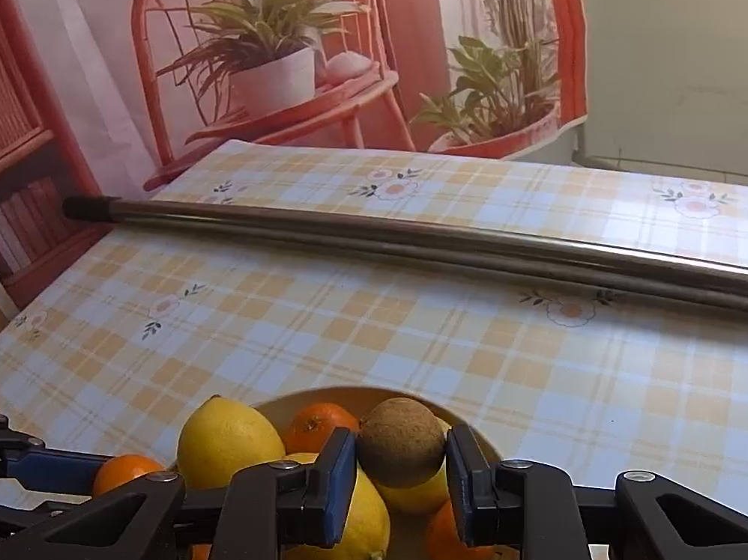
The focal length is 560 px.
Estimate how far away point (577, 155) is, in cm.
130.0
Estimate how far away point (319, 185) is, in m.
0.545
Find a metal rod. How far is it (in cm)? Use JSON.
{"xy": [445, 246], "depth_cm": 38.9}
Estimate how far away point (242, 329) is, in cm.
39.7
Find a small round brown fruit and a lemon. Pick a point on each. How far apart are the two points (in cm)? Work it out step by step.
Small round brown fruit: at (399, 442), depth ≈ 13.8 cm
Lemon: at (224, 435), depth ≈ 24.9 cm
Gap across the image ≈ 8.7 cm
Depth gap = 24.9 − 13.8 = 11.1 cm
Straight-line distance = √(gap across the image² + depth gap²) = √(8.7² + 11.1²) = 14.1 cm
